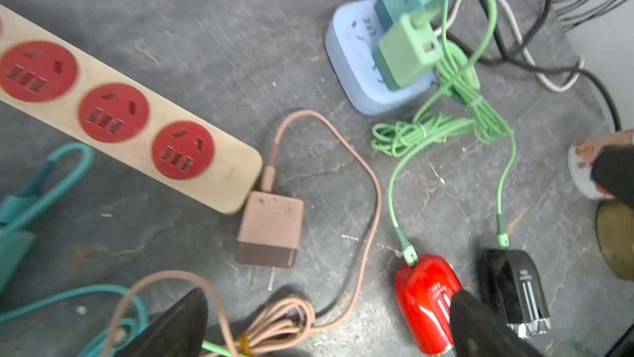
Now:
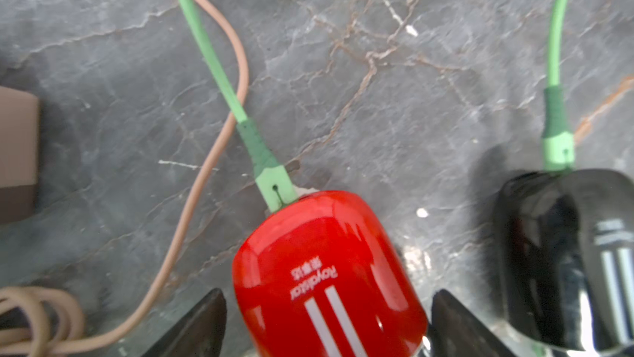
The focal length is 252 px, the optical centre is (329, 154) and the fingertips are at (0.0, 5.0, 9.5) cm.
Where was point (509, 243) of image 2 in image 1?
[489, 282]
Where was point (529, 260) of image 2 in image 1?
[497, 288]
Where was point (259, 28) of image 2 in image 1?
[383, 175]
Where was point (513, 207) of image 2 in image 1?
[489, 265]
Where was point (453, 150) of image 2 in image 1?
[461, 237]
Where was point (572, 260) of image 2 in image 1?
[512, 287]
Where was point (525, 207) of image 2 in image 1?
[493, 265]
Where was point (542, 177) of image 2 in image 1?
[498, 252]
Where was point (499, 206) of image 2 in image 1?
[482, 264]
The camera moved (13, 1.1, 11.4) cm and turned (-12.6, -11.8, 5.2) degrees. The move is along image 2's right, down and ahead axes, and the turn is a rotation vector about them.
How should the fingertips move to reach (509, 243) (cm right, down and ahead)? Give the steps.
In image 1: (489, 282)
Lens distortion: small, but non-square pixels can throw off triangulation
Depth: about 10.0 cm
Right of the camera: about 7.2 cm
Down from the camera: about 3.3 cm
Offset = (right, down, depth) - fingertips = (7.2, 3.3, 10.0) - (0.0, 5.0, 9.5) = (7.2, -1.7, 0.5) cm
Between the fingers? no
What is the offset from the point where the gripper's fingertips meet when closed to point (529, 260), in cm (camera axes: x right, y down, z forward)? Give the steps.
In image 1: (497, 288)
Lens distortion: small, but non-square pixels can throw off triangulation
Depth: about 9.4 cm
Right of the camera: about 7.5 cm
Down from the camera: about 3.7 cm
Offset = (right, down, depth) - fingertips = (7.5, 3.7, 9.4) - (0.0, 5.0, 9.5) = (7.5, -1.3, -0.1) cm
Between the fingers? no
